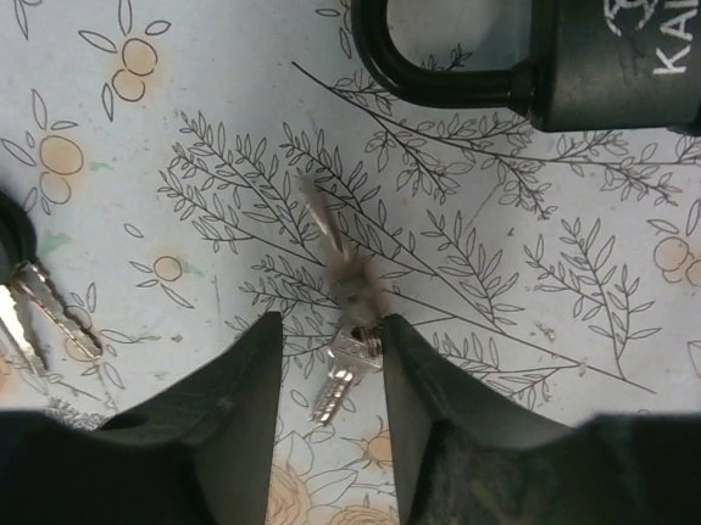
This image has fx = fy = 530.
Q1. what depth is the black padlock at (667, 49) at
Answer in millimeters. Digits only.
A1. 103

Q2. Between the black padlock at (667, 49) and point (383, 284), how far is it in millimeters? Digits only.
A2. 86

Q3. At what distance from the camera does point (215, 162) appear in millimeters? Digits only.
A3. 143

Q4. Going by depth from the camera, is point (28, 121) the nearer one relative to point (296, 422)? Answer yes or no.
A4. yes

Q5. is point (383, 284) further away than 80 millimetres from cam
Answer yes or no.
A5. yes

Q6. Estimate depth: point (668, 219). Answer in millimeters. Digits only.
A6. 140

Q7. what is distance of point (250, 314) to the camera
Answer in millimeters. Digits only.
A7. 158

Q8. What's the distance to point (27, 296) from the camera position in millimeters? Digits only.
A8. 159

